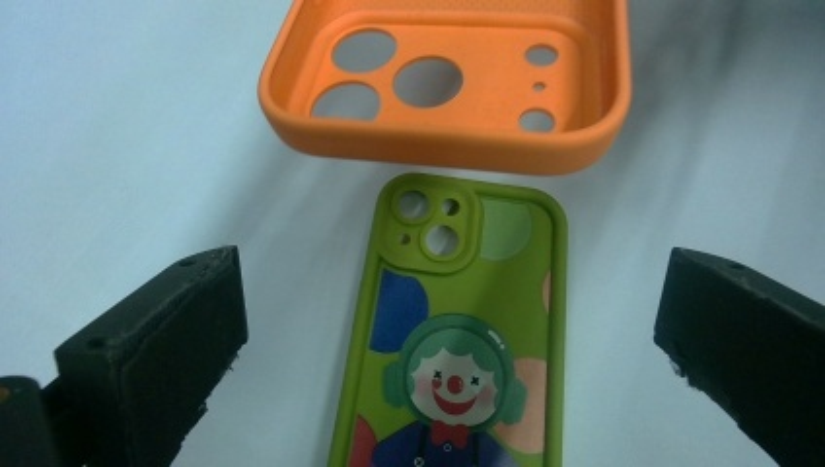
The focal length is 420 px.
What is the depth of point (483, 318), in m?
0.15
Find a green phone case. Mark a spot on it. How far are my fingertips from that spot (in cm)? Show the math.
Where the fingertips would meet: at (448, 261), depth ≈ 11.4 cm
Green phone case: at (454, 390), depth ≈ 14.5 cm
Forward = object depth − fingertip depth = 14.5 − 11.4 = 3.1 cm
Right of the fingertips ≈ 0.5 cm
Down from the fingertips ≈ 4.6 cm
Distance = √(forward² + right² + down²) = √(3.1² + 0.5² + 4.6²) = 5.6 cm
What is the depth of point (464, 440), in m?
0.14
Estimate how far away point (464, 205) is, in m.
0.17
